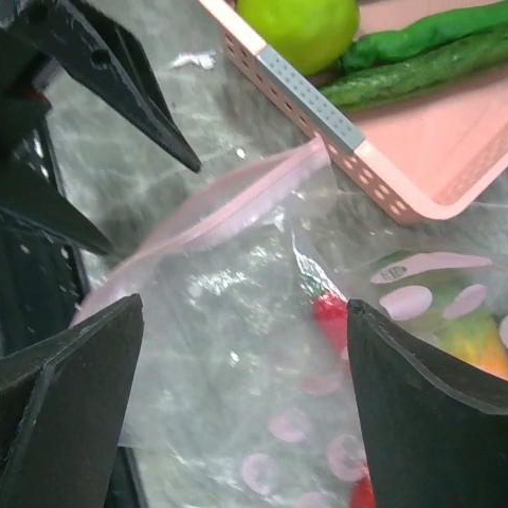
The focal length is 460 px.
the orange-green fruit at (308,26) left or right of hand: right
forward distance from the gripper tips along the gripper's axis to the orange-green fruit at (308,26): 204 millimeters
